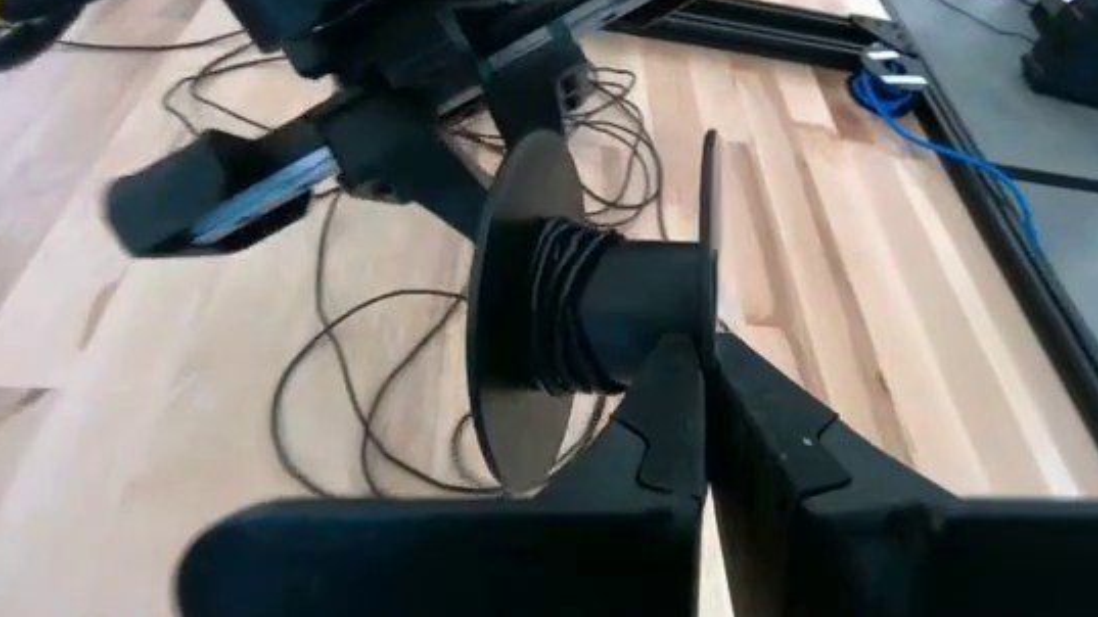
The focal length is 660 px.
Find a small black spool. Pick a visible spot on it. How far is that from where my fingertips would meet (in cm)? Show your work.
Where the fingertips would meet: pixel (703, 364), depth ≈ 10.9 cm
Small black spool: pixel (581, 295), depth ≈ 12.3 cm
Forward = object depth - fingertip depth = 12.3 - 10.9 = 1.4 cm
Right of the fingertips ≈ -2.1 cm
Down from the fingertips ≈ -1.0 cm
Total distance = sqrt(forward^2 + right^2 + down^2) = sqrt(1.4^2 + (-2.1)^2 + (-1.0)^2) = 2.7 cm
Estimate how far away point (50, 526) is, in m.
0.270
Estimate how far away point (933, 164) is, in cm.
59.5
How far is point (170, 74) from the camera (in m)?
0.453
